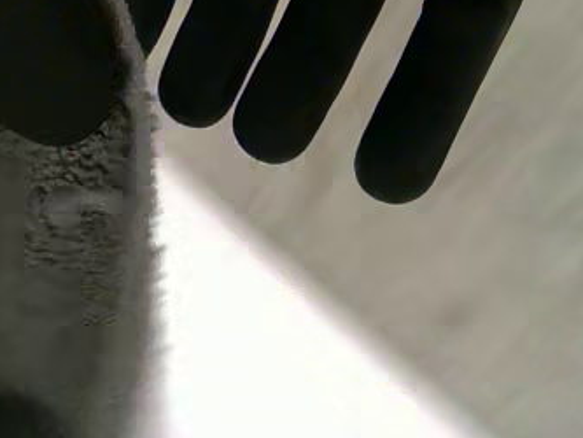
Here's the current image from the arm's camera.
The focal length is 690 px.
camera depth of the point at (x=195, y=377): 0.411 m.
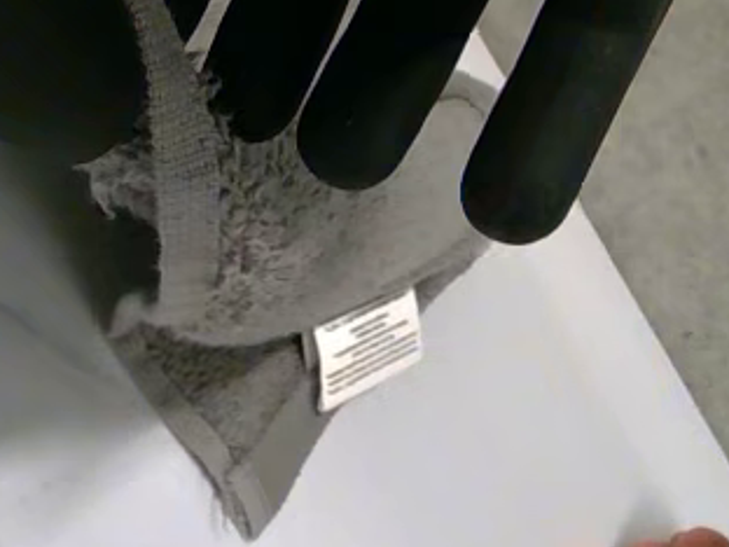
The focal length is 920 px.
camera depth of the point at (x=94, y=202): 0.237 m.
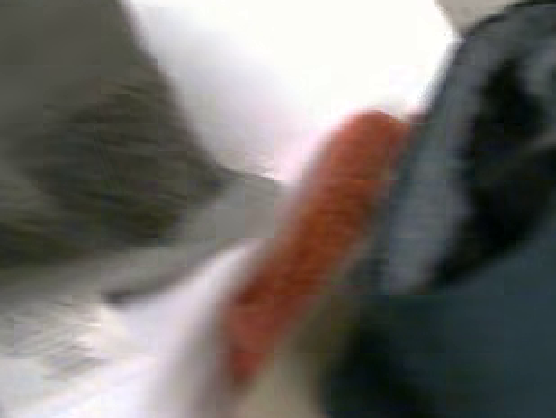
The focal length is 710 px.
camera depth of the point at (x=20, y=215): 0.201 m.
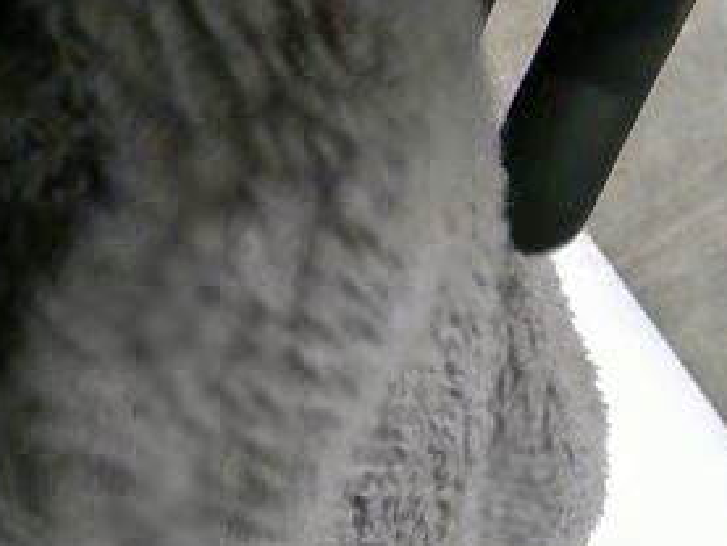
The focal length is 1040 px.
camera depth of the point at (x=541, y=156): 0.127 m.
